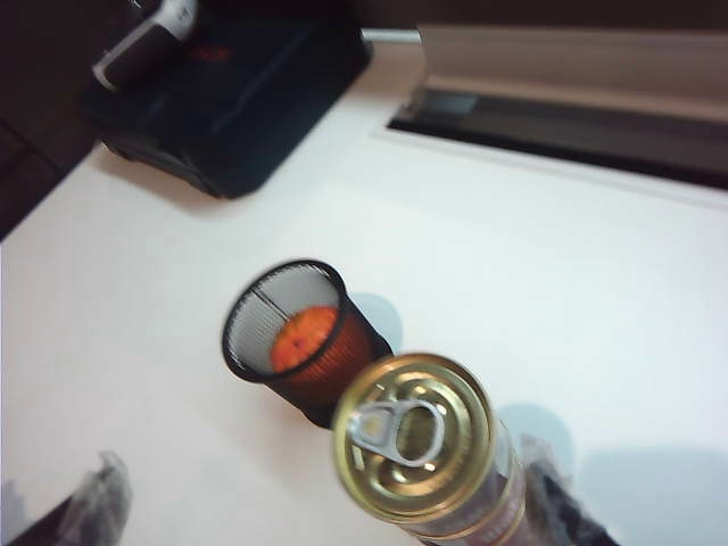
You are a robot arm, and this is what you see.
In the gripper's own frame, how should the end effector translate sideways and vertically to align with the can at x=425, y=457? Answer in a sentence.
The gripper should go 1.0 inches to the right and 2.1 inches down.
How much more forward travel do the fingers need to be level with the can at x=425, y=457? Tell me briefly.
About 1.8 inches.
